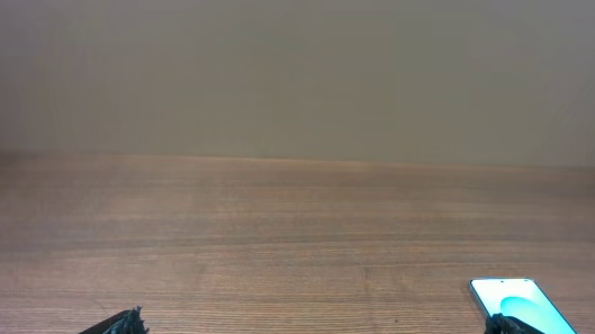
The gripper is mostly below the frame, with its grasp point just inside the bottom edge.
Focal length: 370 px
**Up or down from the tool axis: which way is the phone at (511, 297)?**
Down.

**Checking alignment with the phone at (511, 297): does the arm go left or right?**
Right.

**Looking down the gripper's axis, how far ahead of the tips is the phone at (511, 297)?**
Approximately 20.6 centimeters.

